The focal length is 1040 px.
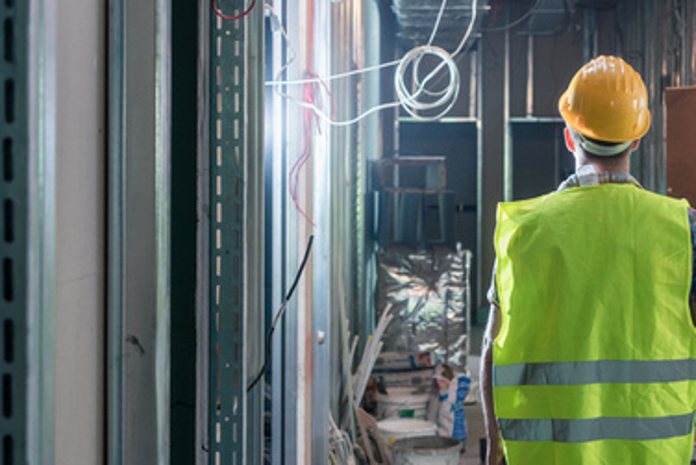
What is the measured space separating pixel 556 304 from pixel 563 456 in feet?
0.94

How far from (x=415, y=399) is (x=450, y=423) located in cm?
47

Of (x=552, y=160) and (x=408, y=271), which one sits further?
(x=552, y=160)

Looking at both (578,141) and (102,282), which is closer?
(102,282)

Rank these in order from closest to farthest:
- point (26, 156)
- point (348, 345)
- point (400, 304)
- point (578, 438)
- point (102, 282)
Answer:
point (26, 156)
point (102, 282)
point (578, 438)
point (348, 345)
point (400, 304)

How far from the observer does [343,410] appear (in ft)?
17.0

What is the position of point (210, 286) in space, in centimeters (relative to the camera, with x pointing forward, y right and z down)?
(208, -27, 11)

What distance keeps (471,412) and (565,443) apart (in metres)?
4.93

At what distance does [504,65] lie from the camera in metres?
10.9

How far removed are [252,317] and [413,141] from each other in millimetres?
9352

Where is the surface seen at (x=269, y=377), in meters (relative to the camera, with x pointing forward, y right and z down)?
(3.76, -0.28, 0.52)

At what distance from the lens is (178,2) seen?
82.9 inches

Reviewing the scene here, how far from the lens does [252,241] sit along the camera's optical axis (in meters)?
2.17

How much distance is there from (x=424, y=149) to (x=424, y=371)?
551 centimetres

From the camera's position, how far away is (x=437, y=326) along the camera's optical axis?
7.11 metres

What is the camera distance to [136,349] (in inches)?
59.8

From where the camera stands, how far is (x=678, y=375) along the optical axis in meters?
1.95

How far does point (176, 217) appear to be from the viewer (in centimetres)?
209

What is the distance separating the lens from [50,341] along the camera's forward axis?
1.04 m

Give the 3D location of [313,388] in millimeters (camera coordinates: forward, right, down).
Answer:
(3992, -129, 596)

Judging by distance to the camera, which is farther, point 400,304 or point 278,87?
point 400,304

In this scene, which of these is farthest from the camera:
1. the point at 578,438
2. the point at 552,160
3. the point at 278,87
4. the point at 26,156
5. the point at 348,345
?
the point at 552,160

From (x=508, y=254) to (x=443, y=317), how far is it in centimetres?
517
